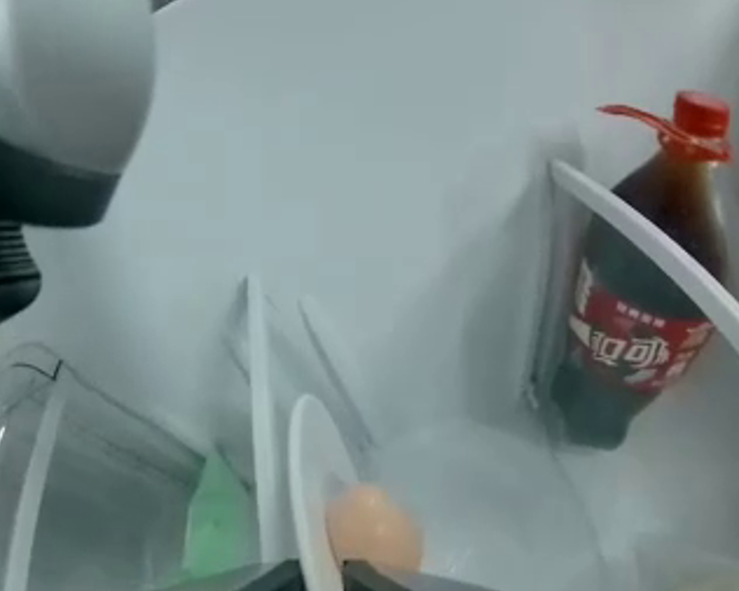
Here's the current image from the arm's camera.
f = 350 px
sensor-to-spot at pixel column 185, row 122 distance:
0.156 meters
point-to-point distance the spot at pixel column 216, row 318–the cola bottle near column 644, row 311:
0.266 meters
distance camera to the cola bottle near column 644, row 311:
0.188 meters
viewer distance to the spot at pixel column 246, row 494:
0.321 meters
proximity winner the spot at pixel column 436, row 494 vs the spot at pixel column 220, row 402:
the spot at pixel column 220, row 402
range delta the spot at pixel column 553, row 316 minus the spot at pixel column 111, row 234:
0.124 meters
